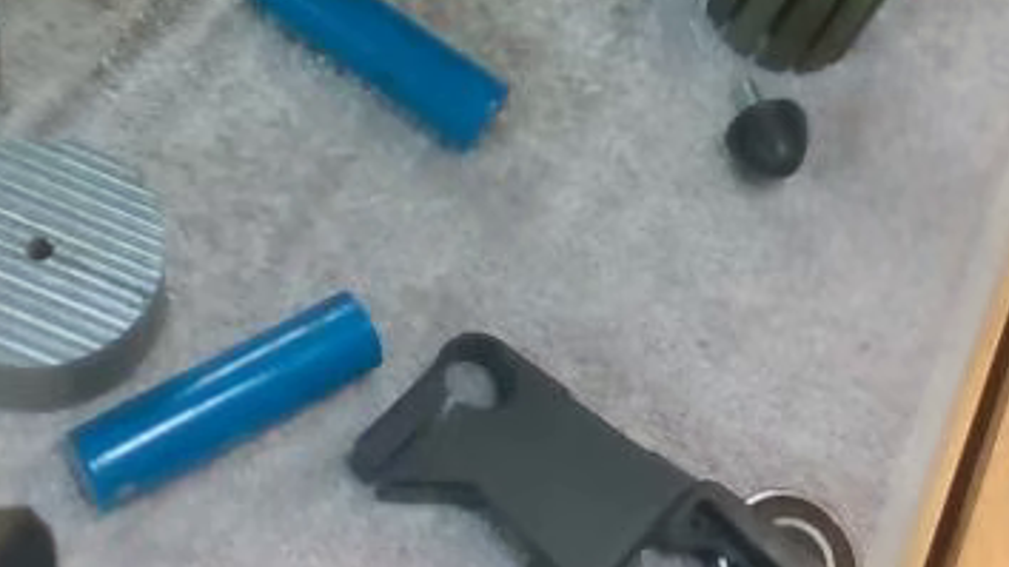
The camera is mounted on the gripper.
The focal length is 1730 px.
### Right or left? Which way must the blue cylinder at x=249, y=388 be moved for it to appear horizontally centred in the photo?
right

### Is the blue cylinder to the right of the round ribbed aluminium disc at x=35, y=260 or to the left of it, in the image?
right

### Would a 0.03m gap between the fingers be wide enough for the blue cylinder? Write 1 for yes and 0 for no.
1

